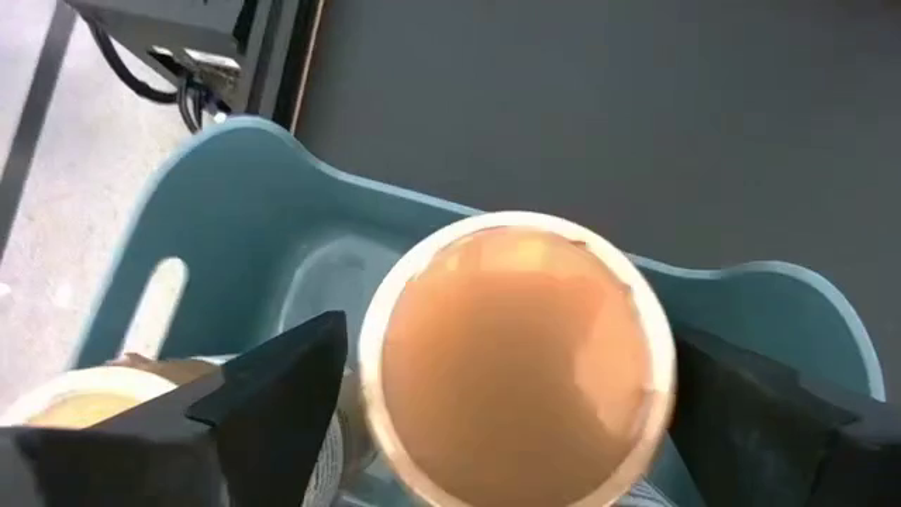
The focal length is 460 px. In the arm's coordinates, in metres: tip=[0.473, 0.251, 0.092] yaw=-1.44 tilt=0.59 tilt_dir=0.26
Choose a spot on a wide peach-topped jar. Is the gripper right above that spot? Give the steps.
Wide peach-topped jar: at (514, 358)
Spot straight below the gripper: (496, 337)
Error right in the image: about 0.003 m
Error up in the image: about -0.004 m
Image right, in the arm's axes = (cos(yaw), sin(yaw)) = (cos(-1.44), sin(-1.44)) = (0.130, -0.991)
Image up, in the arm's axes = (-sin(yaw), cos(yaw)) = (0.991, 0.130)
Move = error right * image right + error up * image up = 0.003 * (0.130, -0.991) + (-0.004) * (0.991, 0.130) = (-0.004, -0.003) m
Target = tip + move = (0.473, 0.251) + (-0.004, -0.003) = (0.469, 0.248) m
Length of the move = sqrt((-0.004)^2 + (-0.003)^2) = 0.005 m
Lined up (within 0.02 m)? 0.005 < 0.02, so yes
